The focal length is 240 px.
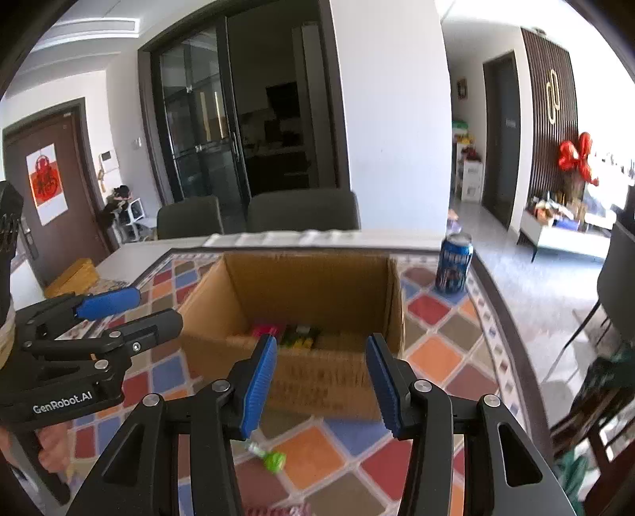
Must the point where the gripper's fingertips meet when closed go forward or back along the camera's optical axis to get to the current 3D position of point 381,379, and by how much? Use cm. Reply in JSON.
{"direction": "back", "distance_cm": 4.0}

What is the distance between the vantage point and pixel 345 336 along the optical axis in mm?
363

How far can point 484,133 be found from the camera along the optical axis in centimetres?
232.1

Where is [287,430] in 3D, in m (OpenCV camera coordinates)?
(-0.041, 0.193, 0.256)

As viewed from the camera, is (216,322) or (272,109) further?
(272,109)

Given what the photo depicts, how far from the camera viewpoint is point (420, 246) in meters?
0.593

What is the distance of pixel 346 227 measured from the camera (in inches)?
28.53

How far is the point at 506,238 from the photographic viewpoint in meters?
2.003

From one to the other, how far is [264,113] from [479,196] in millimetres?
3316

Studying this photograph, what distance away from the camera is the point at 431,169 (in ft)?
3.896

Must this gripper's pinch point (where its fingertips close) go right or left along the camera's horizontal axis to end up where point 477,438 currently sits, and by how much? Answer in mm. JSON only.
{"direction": "right", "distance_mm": 51}

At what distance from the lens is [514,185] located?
1.937 metres

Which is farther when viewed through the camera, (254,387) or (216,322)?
(216,322)

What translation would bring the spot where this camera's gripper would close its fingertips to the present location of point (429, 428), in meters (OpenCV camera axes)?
(0.031, 0.009, -0.073)

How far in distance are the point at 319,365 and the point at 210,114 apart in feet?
6.029

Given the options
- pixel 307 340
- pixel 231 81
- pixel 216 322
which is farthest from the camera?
pixel 231 81

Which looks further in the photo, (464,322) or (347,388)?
(464,322)

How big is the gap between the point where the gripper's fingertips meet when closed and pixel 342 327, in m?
0.235

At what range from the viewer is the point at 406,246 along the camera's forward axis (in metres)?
0.598

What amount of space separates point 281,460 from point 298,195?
695 millimetres

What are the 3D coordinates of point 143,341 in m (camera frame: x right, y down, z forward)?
(-0.092, 0.035, 0.098)

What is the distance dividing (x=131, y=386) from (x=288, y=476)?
0.314m

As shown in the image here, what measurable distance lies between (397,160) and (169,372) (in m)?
1.360

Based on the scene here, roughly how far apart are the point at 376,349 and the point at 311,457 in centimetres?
21.8

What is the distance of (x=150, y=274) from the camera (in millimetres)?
629

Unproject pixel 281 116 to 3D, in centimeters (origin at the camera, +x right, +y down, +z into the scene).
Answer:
(-55.6, -223.2, 294.9)

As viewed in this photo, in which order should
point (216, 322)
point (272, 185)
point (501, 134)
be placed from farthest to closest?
point (272, 185) → point (501, 134) → point (216, 322)
